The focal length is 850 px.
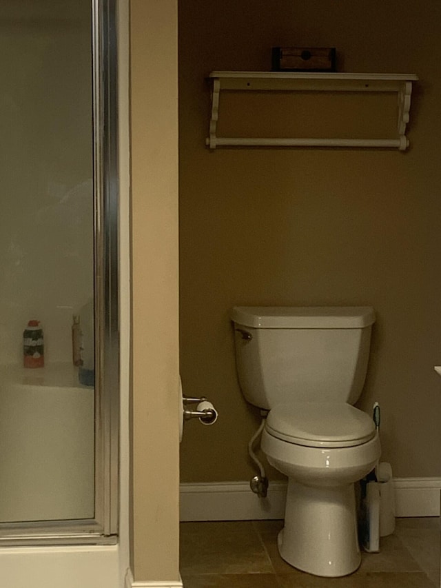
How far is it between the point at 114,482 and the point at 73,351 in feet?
1.21

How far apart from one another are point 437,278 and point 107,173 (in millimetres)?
1497

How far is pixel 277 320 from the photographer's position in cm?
288

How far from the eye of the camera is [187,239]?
303 cm

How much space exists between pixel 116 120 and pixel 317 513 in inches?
54.1

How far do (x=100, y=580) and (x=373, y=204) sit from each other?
163 cm

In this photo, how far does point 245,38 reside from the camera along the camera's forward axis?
2984mm

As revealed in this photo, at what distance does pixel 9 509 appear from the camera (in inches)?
89.2

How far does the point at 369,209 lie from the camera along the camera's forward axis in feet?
10.1

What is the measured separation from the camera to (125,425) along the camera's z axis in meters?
2.16

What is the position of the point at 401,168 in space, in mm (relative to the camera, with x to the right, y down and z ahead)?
(654, -454, 3084)

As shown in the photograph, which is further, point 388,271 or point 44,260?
point 388,271

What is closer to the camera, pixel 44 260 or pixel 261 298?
pixel 44 260

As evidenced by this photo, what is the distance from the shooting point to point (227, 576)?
2.67 m

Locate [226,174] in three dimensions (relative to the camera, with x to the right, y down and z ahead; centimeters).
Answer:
(2, -42, 302)

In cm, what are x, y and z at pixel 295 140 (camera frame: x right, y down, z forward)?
(27, -54, 300)

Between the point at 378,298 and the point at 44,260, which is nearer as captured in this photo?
the point at 44,260

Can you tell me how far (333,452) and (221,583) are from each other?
0.54m

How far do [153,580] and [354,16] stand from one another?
203 centimetres

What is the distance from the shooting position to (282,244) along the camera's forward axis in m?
3.06

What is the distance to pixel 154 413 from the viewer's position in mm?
2029
